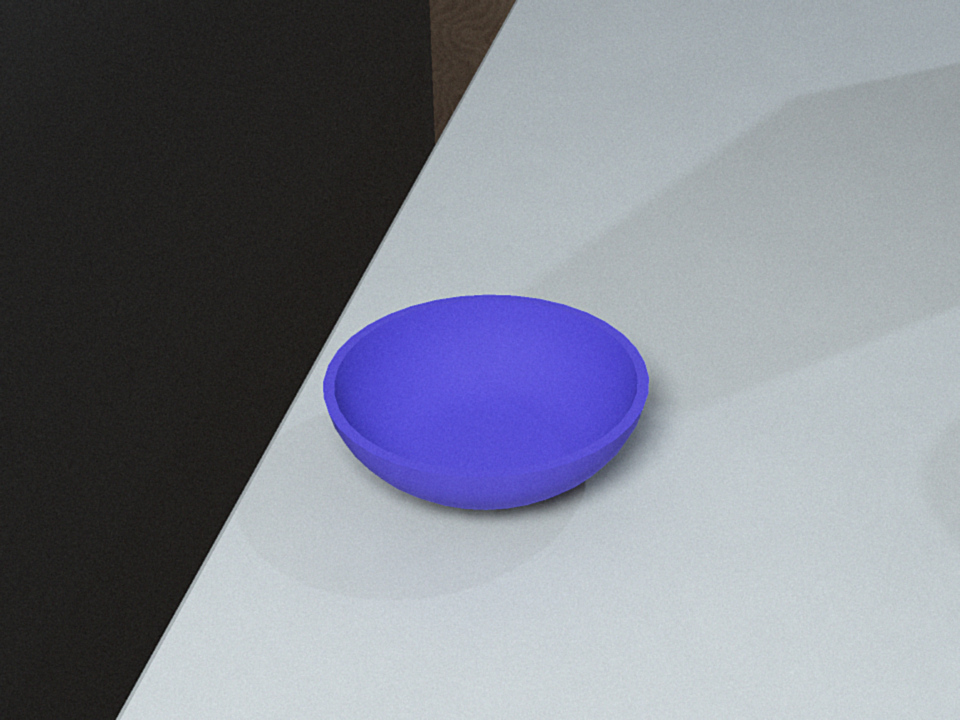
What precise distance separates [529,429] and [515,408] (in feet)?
0.04

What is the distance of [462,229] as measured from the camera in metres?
0.61

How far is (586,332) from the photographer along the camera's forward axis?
1.699 feet

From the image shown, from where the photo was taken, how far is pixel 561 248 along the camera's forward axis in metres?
0.60

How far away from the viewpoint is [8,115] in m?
0.64

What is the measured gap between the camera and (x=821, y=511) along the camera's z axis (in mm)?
485

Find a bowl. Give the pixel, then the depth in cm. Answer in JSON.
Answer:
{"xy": [486, 398], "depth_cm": 52.4}

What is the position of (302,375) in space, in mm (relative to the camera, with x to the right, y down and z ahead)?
(-95, 8, 998)

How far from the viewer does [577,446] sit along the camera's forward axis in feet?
1.65

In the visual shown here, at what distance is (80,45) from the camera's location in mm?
686

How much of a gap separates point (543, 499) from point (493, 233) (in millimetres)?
156

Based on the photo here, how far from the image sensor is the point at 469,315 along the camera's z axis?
528mm

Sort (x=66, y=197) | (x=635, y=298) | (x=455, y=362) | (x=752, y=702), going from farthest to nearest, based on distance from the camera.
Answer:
(x=66, y=197) > (x=635, y=298) > (x=455, y=362) > (x=752, y=702)

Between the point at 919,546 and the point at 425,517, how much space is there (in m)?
0.13

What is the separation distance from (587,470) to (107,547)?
34.6cm

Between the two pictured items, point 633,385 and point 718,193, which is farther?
point 718,193

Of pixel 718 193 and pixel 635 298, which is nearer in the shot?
pixel 635 298

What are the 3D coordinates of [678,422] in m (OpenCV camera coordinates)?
(0.055, 0.017, 0.520)
